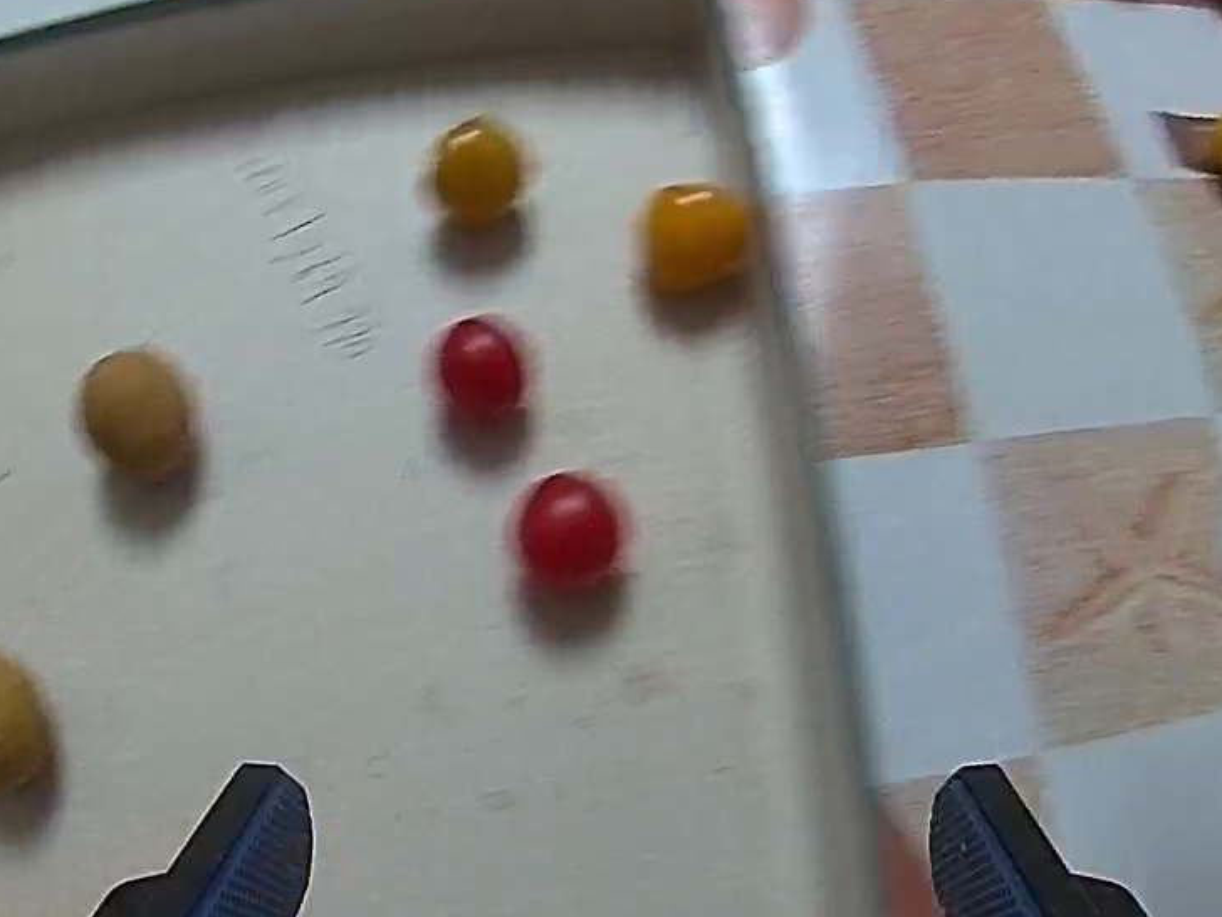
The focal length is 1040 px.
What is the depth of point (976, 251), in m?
0.223
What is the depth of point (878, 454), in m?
0.208
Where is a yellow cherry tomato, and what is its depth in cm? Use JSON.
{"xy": [474, 158], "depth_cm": 20.1}
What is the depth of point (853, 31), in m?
0.244
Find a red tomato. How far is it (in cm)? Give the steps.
Pixel: (568, 521)
Edge pixels: (568, 474), (568, 590)
Size in the image = 590 - 474 = 116 px
True size ~ 2.0 cm
Depth = focal length * true size / size in the image = 1040 * 2.0 / 116 = 17.9 cm
